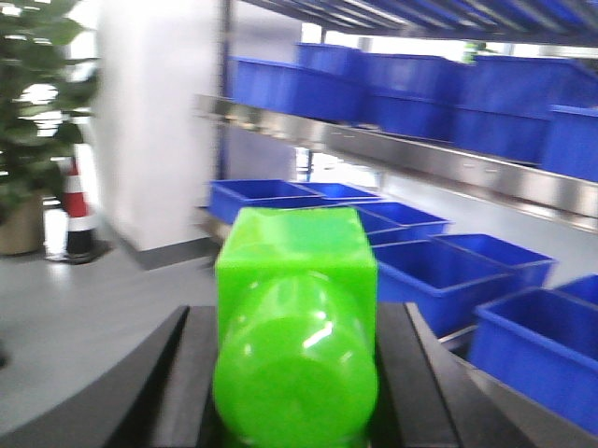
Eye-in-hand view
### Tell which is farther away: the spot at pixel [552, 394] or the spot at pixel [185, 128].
spot at pixel [185, 128]

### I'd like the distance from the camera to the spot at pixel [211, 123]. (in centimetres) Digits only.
218

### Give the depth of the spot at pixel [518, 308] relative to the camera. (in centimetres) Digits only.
132

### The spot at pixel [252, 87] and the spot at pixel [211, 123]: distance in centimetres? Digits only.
50

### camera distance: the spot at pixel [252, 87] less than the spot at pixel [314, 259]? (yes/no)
No

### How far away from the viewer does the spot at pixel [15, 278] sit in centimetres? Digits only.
233

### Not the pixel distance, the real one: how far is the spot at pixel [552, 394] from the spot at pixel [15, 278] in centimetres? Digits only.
235

